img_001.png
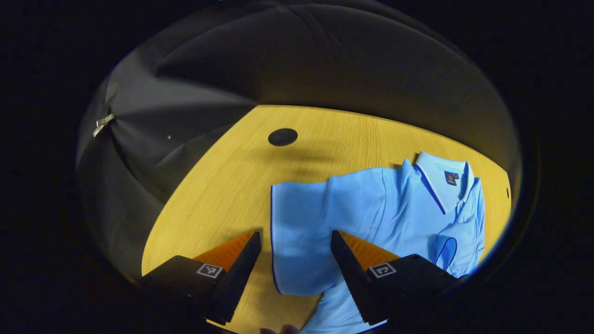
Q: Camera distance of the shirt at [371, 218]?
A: 5.9 in
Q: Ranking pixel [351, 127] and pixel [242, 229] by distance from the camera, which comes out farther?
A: pixel [351, 127]
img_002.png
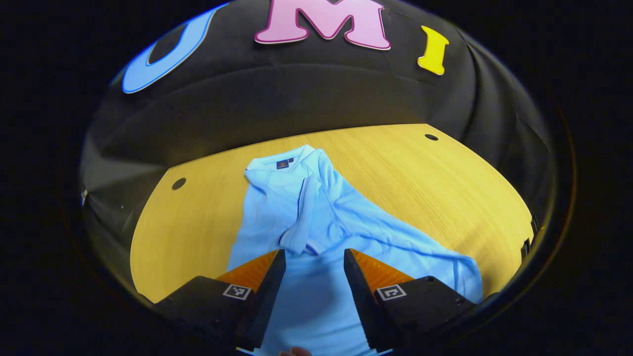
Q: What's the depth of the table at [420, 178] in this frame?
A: 11.0 in
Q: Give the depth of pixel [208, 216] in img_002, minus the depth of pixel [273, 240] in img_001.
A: 3.7 in
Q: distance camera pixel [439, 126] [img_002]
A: 21.1 in
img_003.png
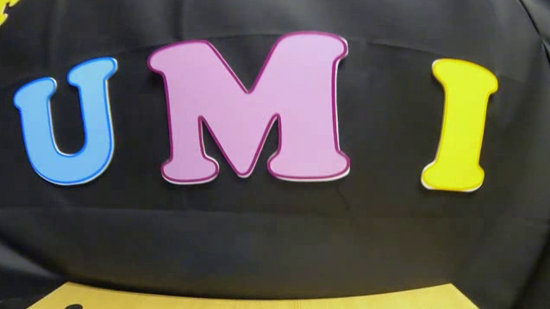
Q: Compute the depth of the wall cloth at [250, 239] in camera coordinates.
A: 20.1 in
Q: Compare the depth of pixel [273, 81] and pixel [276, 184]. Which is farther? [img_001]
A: pixel [273, 81]
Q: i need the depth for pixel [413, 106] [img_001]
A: 7.9 in
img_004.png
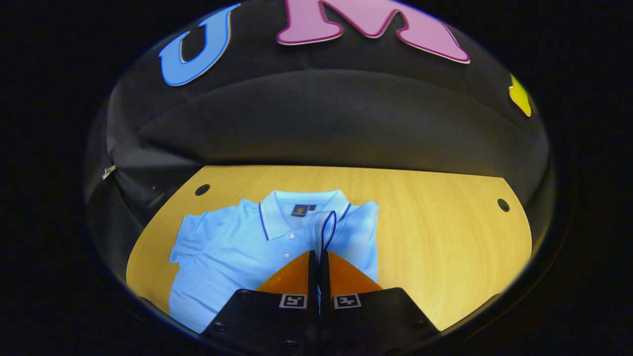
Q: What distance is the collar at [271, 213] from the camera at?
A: 11.1 in
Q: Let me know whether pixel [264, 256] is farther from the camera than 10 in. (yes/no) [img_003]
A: yes
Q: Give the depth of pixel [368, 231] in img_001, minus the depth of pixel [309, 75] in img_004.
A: -2.7 in
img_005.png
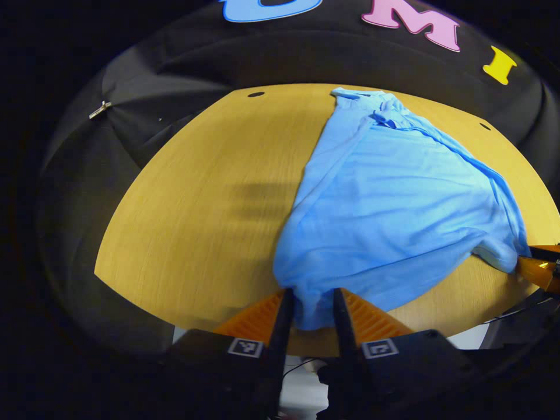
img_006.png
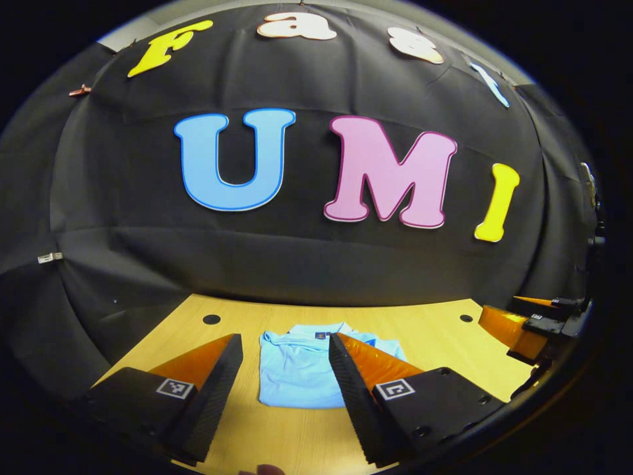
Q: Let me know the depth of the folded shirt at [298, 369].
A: 14.8 in
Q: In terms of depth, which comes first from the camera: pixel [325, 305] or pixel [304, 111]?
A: pixel [304, 111]
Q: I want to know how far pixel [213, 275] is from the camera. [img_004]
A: 6.8 in
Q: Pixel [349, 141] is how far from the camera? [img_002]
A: 16.4 in
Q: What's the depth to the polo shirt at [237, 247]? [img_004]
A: 8.8 in
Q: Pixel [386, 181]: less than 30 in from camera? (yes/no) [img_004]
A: yes
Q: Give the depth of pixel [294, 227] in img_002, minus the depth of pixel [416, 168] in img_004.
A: -5.6 in
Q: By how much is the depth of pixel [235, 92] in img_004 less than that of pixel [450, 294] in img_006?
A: 16.2 in
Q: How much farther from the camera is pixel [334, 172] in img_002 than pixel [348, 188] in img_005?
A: 4.4 in
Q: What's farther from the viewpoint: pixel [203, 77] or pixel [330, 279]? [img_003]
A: pixel [330, 279]
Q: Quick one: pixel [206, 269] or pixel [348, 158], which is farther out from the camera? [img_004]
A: pixel [348, 158]
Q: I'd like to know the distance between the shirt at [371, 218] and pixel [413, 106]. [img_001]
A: 10.3 in
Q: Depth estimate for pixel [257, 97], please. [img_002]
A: 13.1 in
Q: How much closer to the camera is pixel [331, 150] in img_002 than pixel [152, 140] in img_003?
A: 3.1 in
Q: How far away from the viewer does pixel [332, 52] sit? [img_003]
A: 17.9 in
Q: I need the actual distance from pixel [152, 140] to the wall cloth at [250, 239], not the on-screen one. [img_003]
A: 11.2 in
